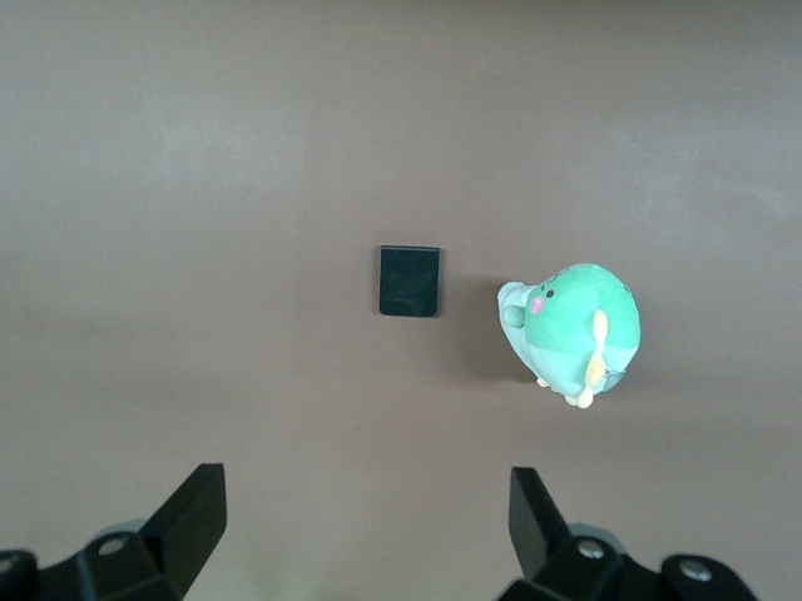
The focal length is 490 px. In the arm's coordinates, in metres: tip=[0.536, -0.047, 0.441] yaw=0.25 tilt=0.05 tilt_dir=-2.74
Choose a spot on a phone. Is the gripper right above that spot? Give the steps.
Phone: pixel (410, 268)
Spot straight below the gripper: (408, 307)
Gap right in the picture ~ 0.003 m
Gap up in the picture ~ 0.048 m
Picture right, in the arm's axes = (cos(yaw), sin(yaw)) = (cos(0.25), sin(0.25)) = (0.969, 0.247)
Picture up, in the arm's axes = (-sin(yaw), cos(yaw)) = (-0.247, 0.969)
Move = gap right * picture right + gap up * picture up = 0.003 * (0.969, 0.247) + 0.048 * (-0.247, 0.969) = (-0.009, 0.047) m
New position = tip + move = (0.536, -0.047) + (-0.009, 0.047) = (0.527, 0.000) m
Distance to move = sqrt((-0.009)**2 + 0.047**2) = 0.048 m
Lined up (within 0.02 m)? 0.048 >= 0.02, so no
